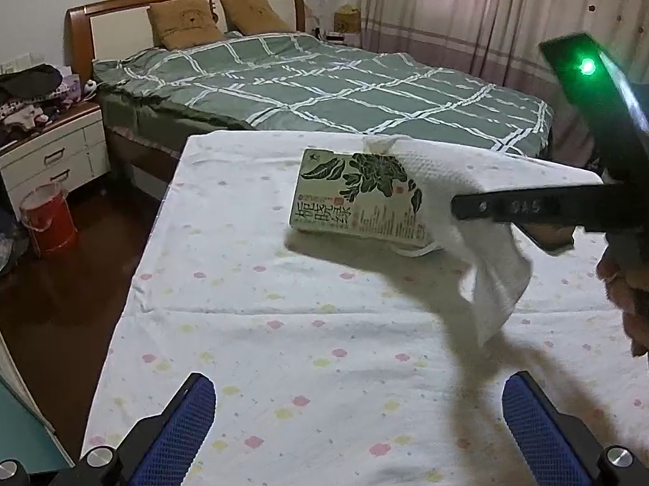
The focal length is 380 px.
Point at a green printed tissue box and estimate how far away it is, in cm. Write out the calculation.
Location: (358, 200)
Edges: (361, 238), (380, 153)
Span in pixels = √((380 − 361)² + (238 − 153)²) = 87 px
Physical span ≈ 7.4 cm
Distance from the camera = focal length × physical span / span in pixels = 380 × 7.4 / 87 = 32.3 cm
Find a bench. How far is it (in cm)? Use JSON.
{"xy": [297, 426], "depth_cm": 20.2}
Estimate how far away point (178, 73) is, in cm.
145.7
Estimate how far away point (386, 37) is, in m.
2.866
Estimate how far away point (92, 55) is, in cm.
136.9
